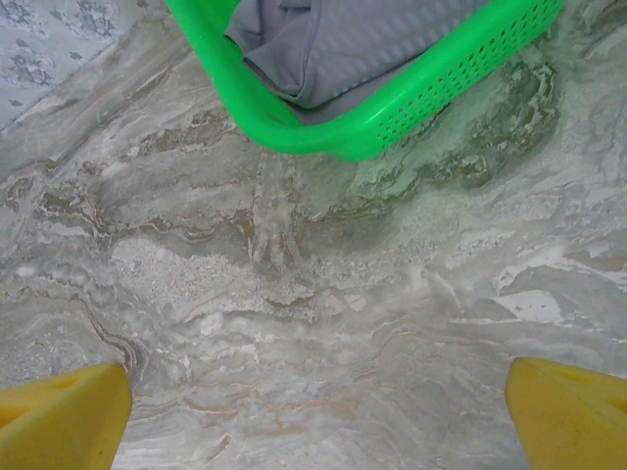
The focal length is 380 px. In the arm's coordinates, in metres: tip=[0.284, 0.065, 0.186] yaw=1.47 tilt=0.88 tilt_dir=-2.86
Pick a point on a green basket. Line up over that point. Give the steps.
Green basket: at (506, 24)
Spot straight below the gripper: (430, 376)
Error right in the image: about 0.071 m
Error up in the image: about 0.168 m
Image right, in the arm's axes = (cos(yaw), sin(yaw)) = (cos(1.47), sin(1.47)) = (0.101, 0.995)
Image up, in the arm's axes = (-sin(yaw), cos(yaw)) = (-0.995, 0.101)
Move = error right * image right + error up * image up = 0.071 * (0.101, 0.995) + 0.168 * (-0.995, 0.101) = (-0.160, 0.088) m
Target = tip + move = (0.284, 0.065) + (-0.160, 0.088) = (0.124, 0.153) m
Length of the move = sqrt((-0.160)^2 + 0.088^2) = 0.183 m
Lined up before moving (within 0.02 m)? 0.183 >= 0.02, so no
